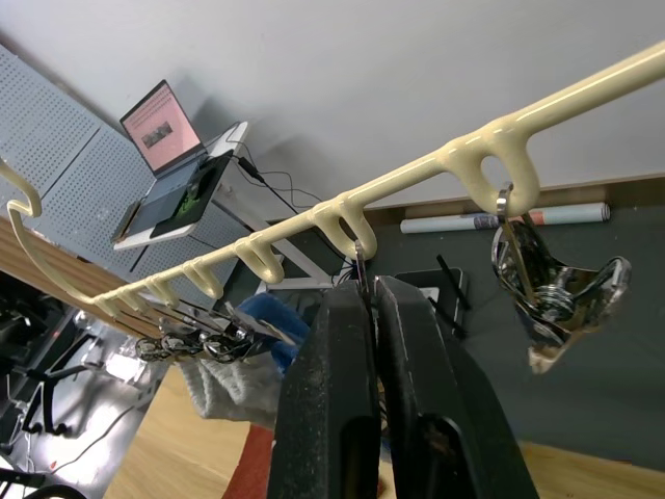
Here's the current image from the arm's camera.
Q1. How far from the grey pegboard panel at pixel (62, 157) is the open laptop at pixel (171, 157)?
A1. 46.3 cm

Q2. What is the depth value of the grey pegboard panel at pixel (62, 157)?
A2. 140.1 cm

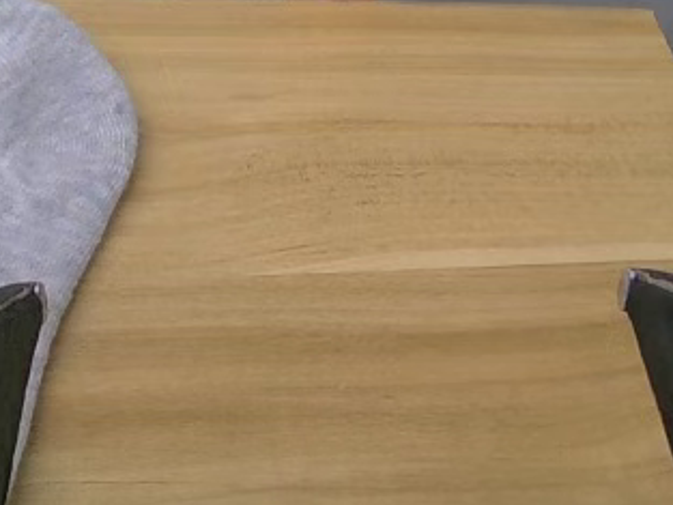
Q3. How far from the surface at (398, 417) is the surface at (418, 441)?
A3. 0.6 cm

Q4. What is the depth value of the surface at (130, 22)?
A4. 20.3 cm

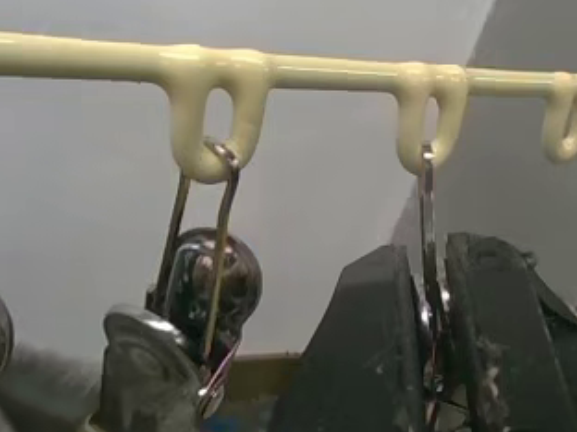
Q5. How far from the metal clip at pixel (428, 181) is the surface at (552, 43)?
A5. 80.2 cm

Q6. What is the depth value of the metal clip at pixel (428, 181)?
A6. 12.4 cm

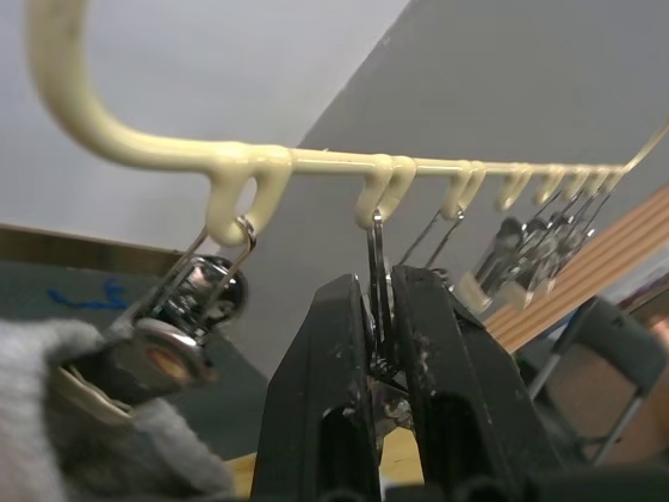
Q7. How far from the surface at (433, 365) is the surface at (621, 359)?
A7. 114.3 cm

Q8. What is the depth value of the surface at (225, 501)?
A8. 5.5 cm

